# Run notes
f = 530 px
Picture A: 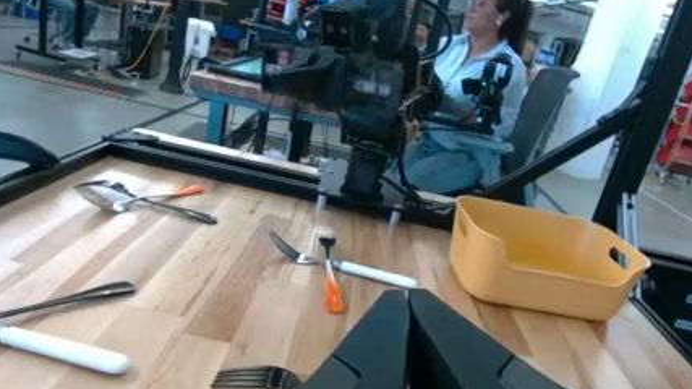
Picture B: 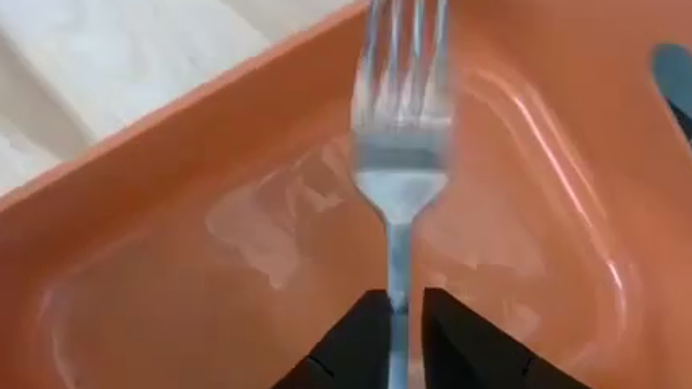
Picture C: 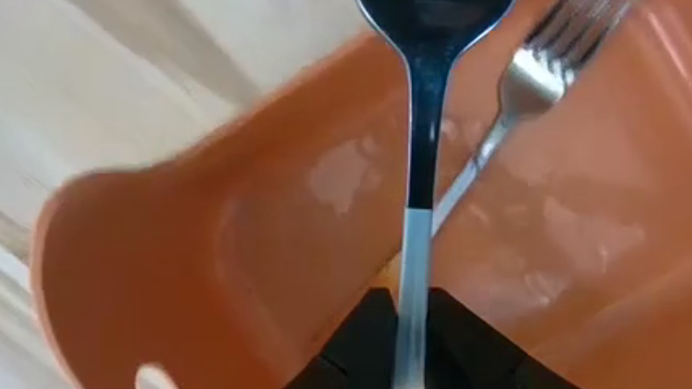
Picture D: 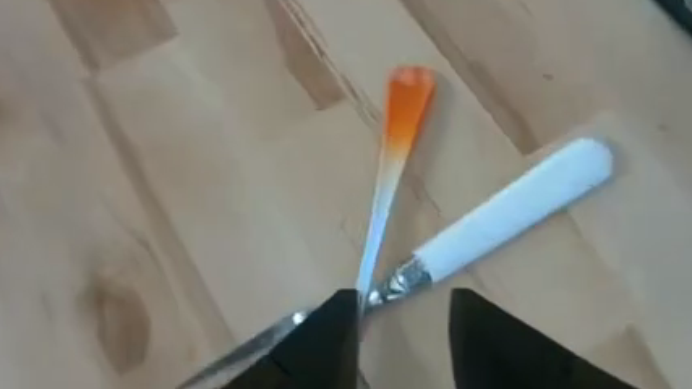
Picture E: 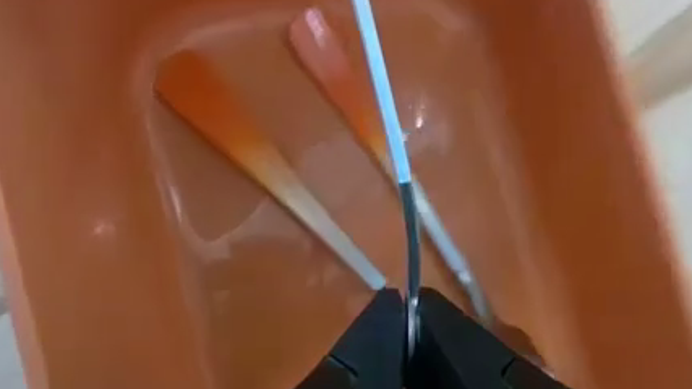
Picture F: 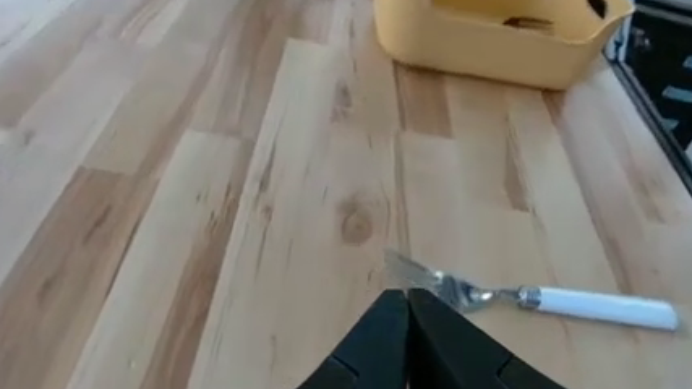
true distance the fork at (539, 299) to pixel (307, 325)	4.8in
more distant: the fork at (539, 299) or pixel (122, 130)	pixel (122, 130)
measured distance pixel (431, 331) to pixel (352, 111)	12.1in
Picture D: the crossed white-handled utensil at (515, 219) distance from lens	7.2in
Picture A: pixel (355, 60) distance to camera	23.4in
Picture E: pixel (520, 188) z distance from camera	7.3in
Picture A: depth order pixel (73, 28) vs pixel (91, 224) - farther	pixel (73, 28)
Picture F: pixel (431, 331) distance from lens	3.2in
